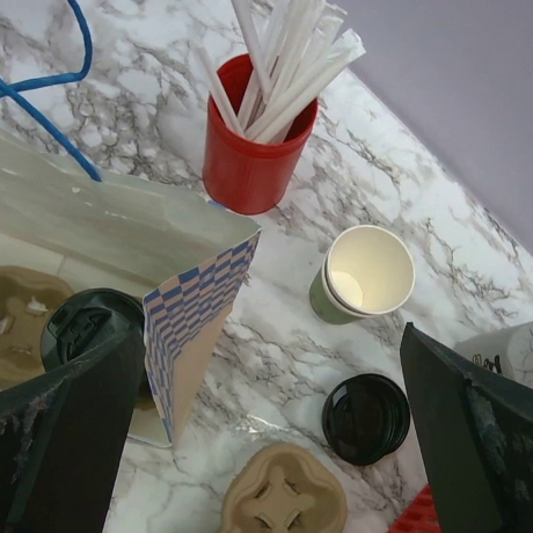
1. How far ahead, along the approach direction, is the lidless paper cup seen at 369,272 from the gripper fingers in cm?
Approximately 21.1 centimeters.
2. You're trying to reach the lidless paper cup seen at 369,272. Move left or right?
Right.
